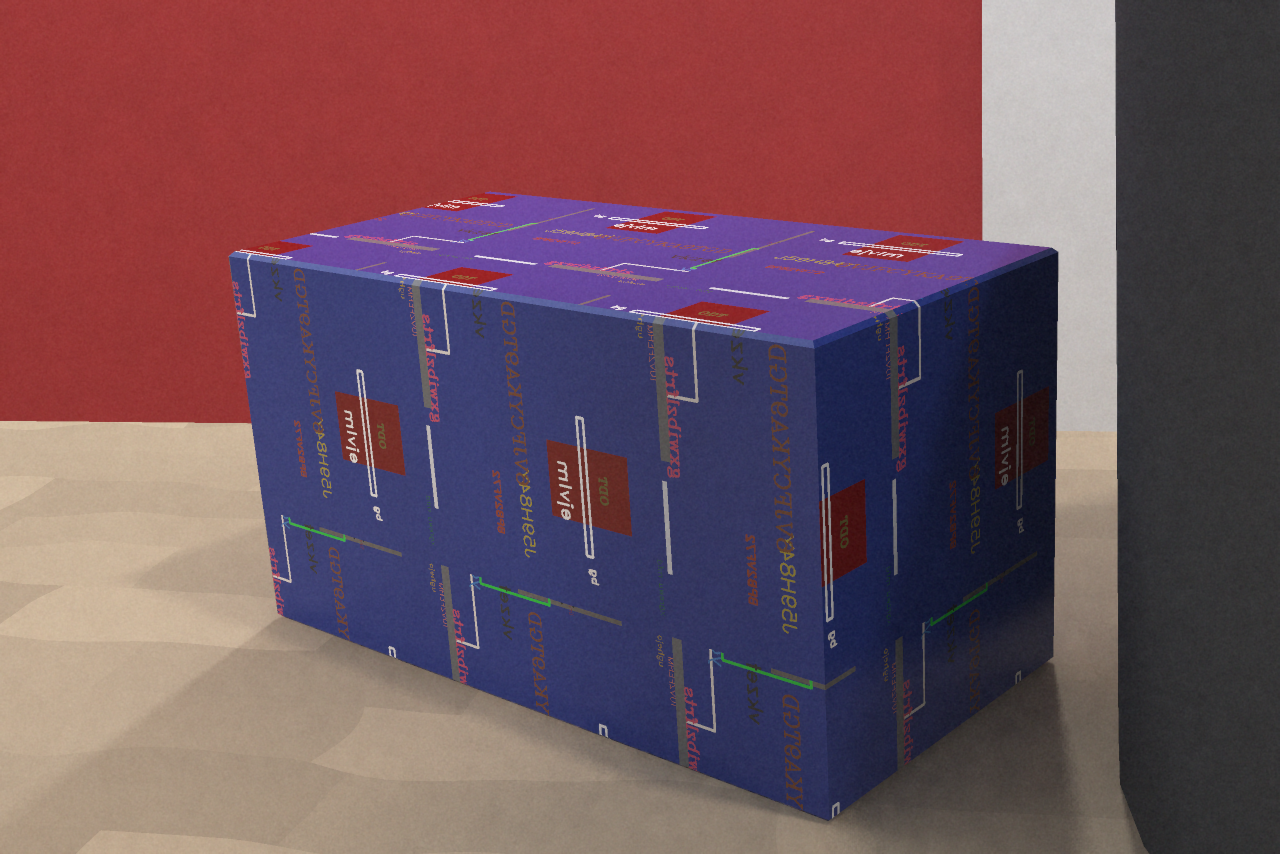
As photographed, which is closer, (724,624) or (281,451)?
(724,624)

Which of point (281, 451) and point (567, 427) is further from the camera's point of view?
point (281, 451)

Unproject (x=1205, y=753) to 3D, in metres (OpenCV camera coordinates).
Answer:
(0.069, 0.040, 0.209)

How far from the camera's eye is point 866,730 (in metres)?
0.25

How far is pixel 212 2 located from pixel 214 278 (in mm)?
434

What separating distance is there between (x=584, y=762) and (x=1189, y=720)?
0.10m

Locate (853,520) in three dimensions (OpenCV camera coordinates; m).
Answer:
(0.030, 0.013, 0.236)

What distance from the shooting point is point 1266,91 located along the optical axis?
0.18 m

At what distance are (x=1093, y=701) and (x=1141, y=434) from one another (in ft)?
0.24

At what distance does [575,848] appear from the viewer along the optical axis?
9.55 inches

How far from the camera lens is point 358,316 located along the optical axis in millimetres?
286

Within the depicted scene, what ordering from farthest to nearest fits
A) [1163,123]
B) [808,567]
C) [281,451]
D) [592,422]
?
[281,451]
[592,422]
[808,567]
[1163,123]

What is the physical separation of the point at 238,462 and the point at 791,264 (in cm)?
19.9

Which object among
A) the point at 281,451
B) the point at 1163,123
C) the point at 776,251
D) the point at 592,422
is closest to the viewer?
the point at 1163,123

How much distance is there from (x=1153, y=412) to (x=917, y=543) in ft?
0.16

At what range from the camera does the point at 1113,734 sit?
264 millimetres

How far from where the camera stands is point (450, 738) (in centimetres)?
27.6

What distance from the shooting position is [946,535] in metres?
0.26

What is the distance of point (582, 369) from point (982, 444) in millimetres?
62

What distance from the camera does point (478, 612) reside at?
0.937 feet

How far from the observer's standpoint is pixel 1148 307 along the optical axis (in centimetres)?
21.0

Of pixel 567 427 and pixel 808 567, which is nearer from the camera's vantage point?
pixel 808 567

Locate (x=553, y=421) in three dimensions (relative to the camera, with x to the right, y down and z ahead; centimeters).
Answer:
(-1.3, -0.1, 26.0)
